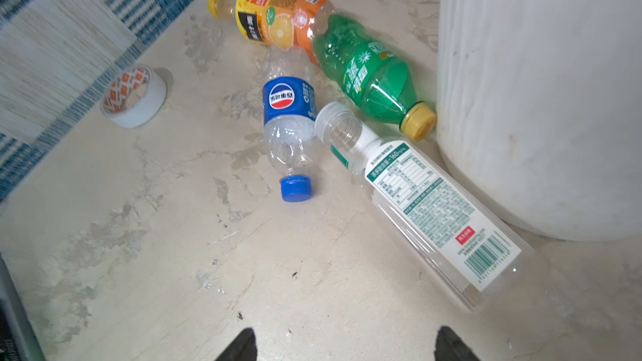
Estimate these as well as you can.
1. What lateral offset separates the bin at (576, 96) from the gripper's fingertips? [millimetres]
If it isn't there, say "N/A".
89 mm right
